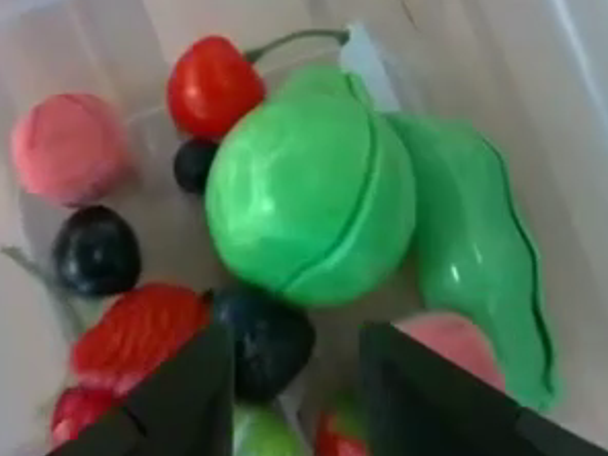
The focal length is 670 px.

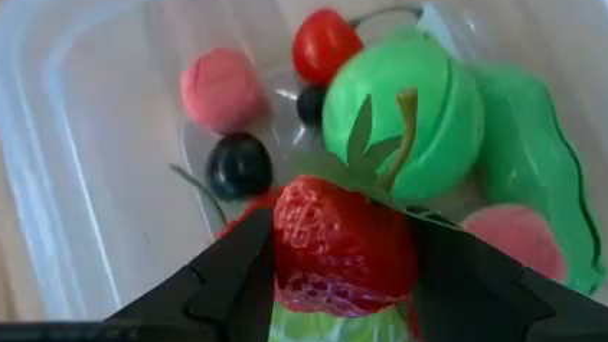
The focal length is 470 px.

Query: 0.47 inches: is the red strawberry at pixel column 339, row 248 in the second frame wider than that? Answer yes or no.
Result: Yes.
